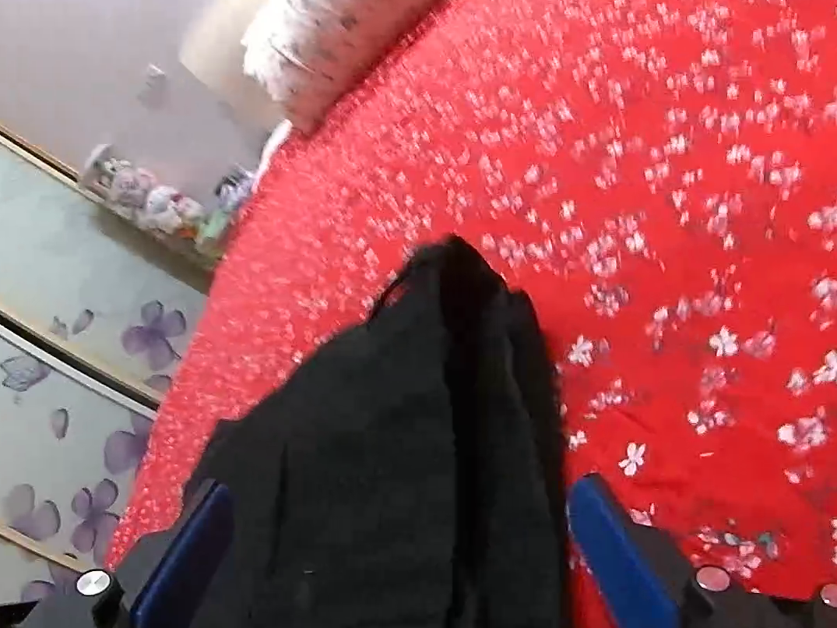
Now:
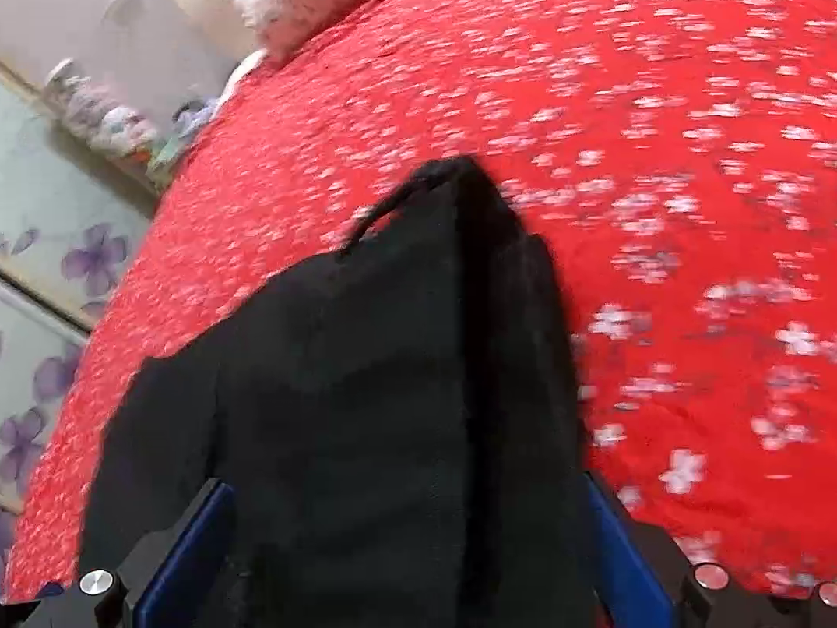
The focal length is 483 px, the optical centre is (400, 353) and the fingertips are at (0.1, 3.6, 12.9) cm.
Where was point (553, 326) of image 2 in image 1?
[524, 365]
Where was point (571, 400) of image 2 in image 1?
[545, 419]
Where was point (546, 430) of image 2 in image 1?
[520, 444]
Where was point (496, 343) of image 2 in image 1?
[482, 381]
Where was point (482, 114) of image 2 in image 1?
[484, 177]
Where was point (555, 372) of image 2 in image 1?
[523, 401]
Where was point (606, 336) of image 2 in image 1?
[579, 363]
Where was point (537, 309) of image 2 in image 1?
[510, 353]
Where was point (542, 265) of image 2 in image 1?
[519, 315]
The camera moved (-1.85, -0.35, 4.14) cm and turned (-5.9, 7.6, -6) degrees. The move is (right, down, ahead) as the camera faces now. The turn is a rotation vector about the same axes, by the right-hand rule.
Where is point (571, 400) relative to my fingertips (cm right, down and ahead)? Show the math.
Match in image 1: (545, 419)
Lens distortion: small
Corrected for the turn = (545, 419) rotated by (5.9, -7.6, 6) degrees = (472, 379)
Disparity in x = 472 - 571 = -99 px
Pixels from centre = 472 - 400 = 72 px
Depth = (focal length * move right - pixels from centre * move ahead) / disparity = (483 * (-1.85) - 72 * 4.14) / (-99) = (-893.55 - 298.08) / (-99) = -1191.63 / (-99) = 12.0 cm
Right of the camera ~ 4.4 cm
Down from the camera ~ 1.2 cm
From the fingertips = (right, down, depth) - fingertips = (4.4, 1.2, 12.0) - (0.1, 3.6, 12.9) = (4.3, -2.4, -0.9) cm
Between the fingers? no
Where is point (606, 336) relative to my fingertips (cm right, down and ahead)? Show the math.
Match in image 1: (579, 363)
Lens distortion: small
Corrected for the turn = (579, 363) rotated by (5.9, -7.6, 6) degrees = (510, 328)
Disparity in x = 510 - 606 = -96 px
Pixels from centre = 510 - 400 = 110 px
Depth = (focal length * move right - pixels from centre * move ahead) / disparity = (483 * (-1.85) - 110 * 4.14) / (-96) = (-893.55 - 455.4) / (-96) = -1348.95 / (-96) = 14.1 cm
Right of the camera ~ 6.4 cm
Down from the camera ~ -0.6 cm
From the fingertips = (right, down, depth) - fingertips = (6.4, -0.6, 14.1) - (0.1, 3.6, 12.9) = (6.3, -4.2, 1.2) cm
Between the fingers? no
